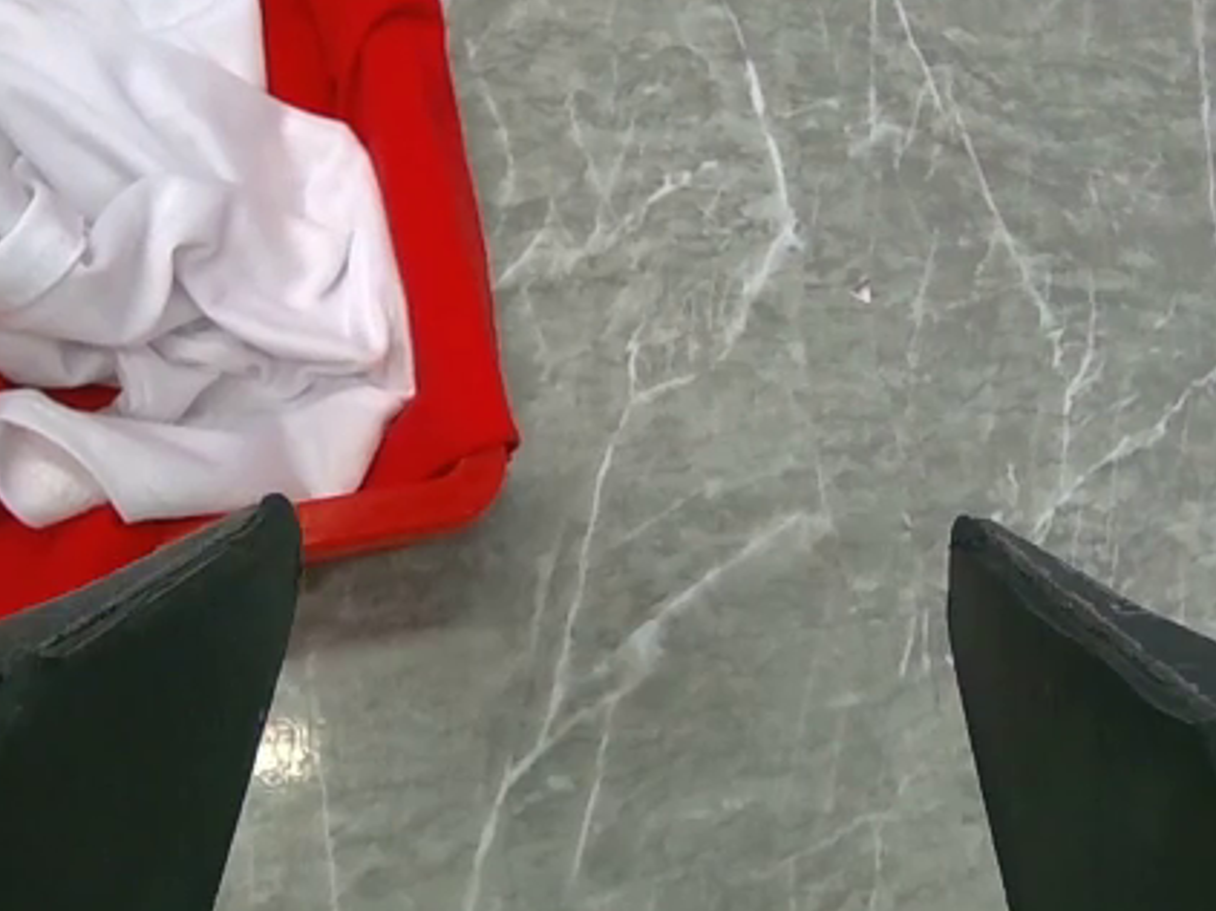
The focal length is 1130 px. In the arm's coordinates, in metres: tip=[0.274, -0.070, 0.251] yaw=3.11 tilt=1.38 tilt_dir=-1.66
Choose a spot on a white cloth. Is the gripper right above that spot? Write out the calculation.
White cloth: at (24, 151)
Going straight down, the gripper lands at: (409, 799)
Error right in the image ≈ -0.131 m
Error up in the image ≈ 0.142 m
Image right, in the arm's axes = (cos(yaw), sin(yaw)) = (cos(3.11), sin(3.11)) = (-1.000, 0.032)
Image up, in the arm's axes = (-sin(yaw), cos(yaw)) = (-0.032, -1.000)
Move = error right × image right + error up × image up = -0.131 × (-1.000, 0.032) + 0.142 × (-0.032, -1.000) = (0.126, -0.146) m
Target = tip + move = (0.274, -0.070) + (0.126, -0.146) = (0.400, -0.216) m
Distance to move = √(0.126² + (-0.146)²) = 0.193 m
Lined up (within 0.02 m)? 0.193 ≥ 0.02, so no
